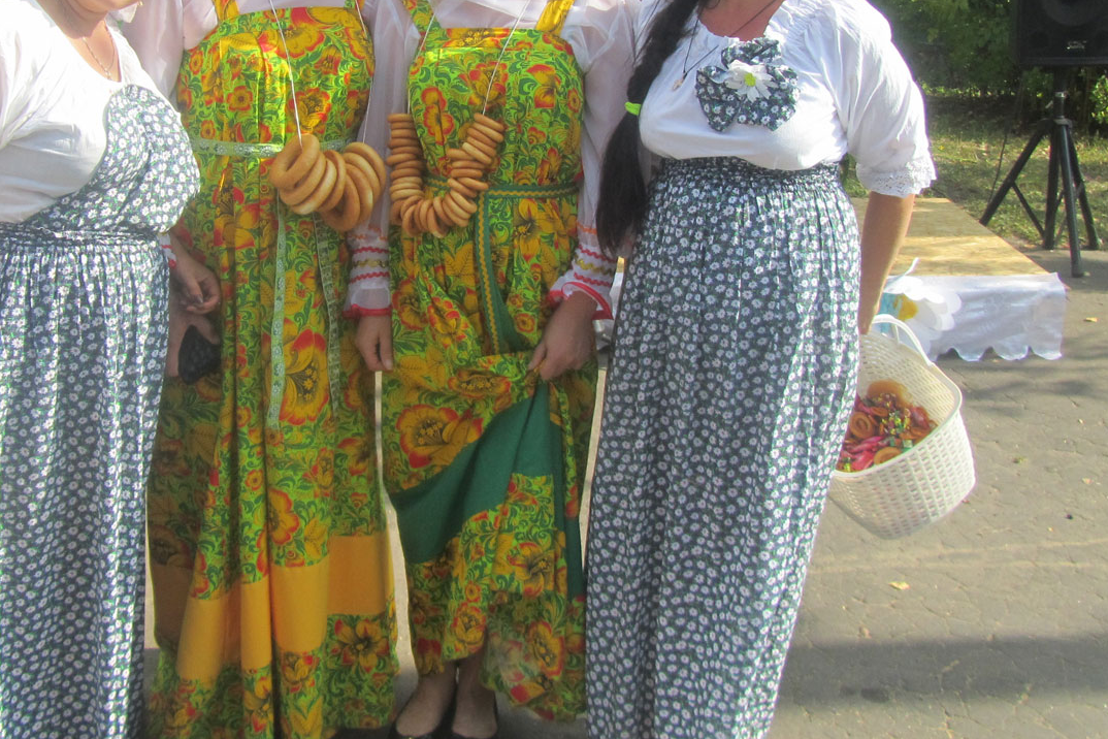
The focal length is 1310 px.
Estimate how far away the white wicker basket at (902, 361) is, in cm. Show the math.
Endpoints: (909, 326), (865, 528)
Physical size ~ 36.8 cm
Apparent size = sqrt((909 - 865)**2 + (528 - 326)**2) = 207 px
Depth = focal length * physical size / apparent size = 1310 * 36.8 / 207 = 232.9 cm
